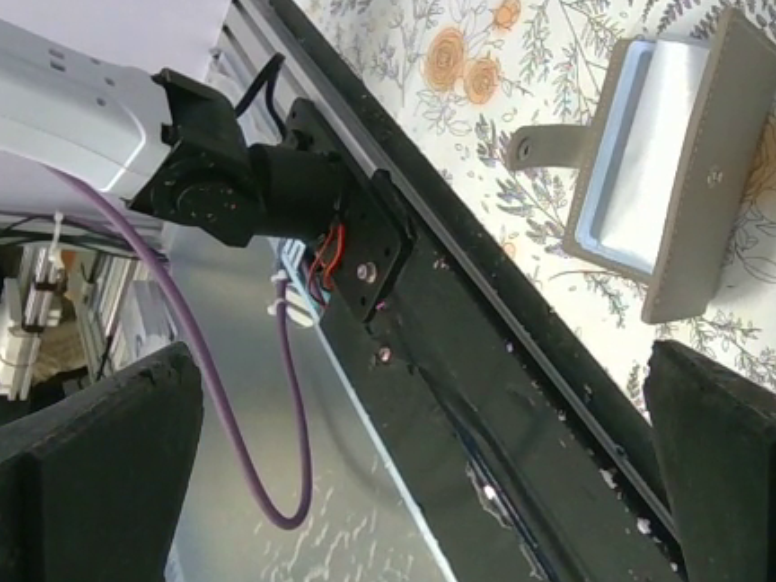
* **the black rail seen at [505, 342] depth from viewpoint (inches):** 16.2
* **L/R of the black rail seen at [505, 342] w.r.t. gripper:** right
